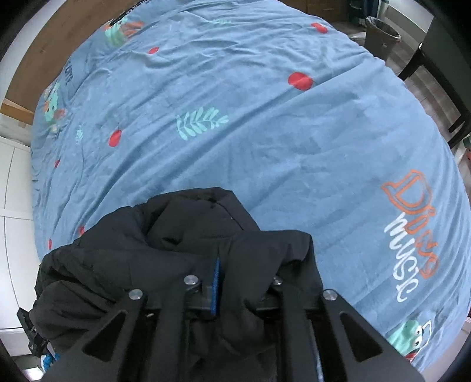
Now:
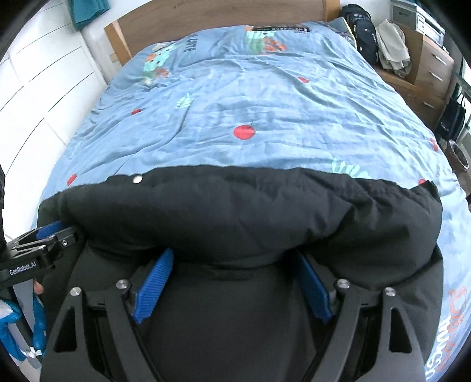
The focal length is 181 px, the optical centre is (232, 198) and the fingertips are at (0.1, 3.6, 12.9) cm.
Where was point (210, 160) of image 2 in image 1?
[103, 177]
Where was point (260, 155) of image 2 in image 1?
[125, 153]
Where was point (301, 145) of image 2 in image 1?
[151, 122]
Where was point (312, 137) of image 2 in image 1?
[159, 107]
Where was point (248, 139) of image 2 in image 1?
[118, 143]
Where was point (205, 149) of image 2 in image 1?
[99, 169]
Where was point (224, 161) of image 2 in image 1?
[109, 172]
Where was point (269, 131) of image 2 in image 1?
[129, 126]
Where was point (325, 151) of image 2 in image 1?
[170, 114]
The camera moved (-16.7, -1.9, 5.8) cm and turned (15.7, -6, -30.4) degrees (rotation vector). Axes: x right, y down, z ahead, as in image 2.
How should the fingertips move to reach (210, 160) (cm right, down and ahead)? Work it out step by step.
In image 1: (103, 177)
Lens distortion: too large to triangulate
Depth by eye ≈ 29.5 cm
Right of the camera ≈ -3.8 cm
Down from the camera ≈ -6.2 cm
Offset = (right, down, depth) - fingertips = (-3.8, -6.2, 29.5) - (0.1, 3.6, 12.9) = (-3.9, -9.8, 16.6) cm
If I closed now, would that point be between the fingertips? no
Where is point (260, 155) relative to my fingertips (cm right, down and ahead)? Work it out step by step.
In image 1: (125, 153)
Lens distortion: too large to triangulate
Depth by eye ≈ 27.9 cm
Right of the camera ≈ 4.5 cm
Down from the camera ≈ -6.8 cm
Offset = (right, down, depth) - fingertips = (4.5, -6.8, 27.9) - (0.1, 3.6, 12.9) = (4.4, -10.4, 15.0) cm
If I closed now, would that point be between the fingertips? no
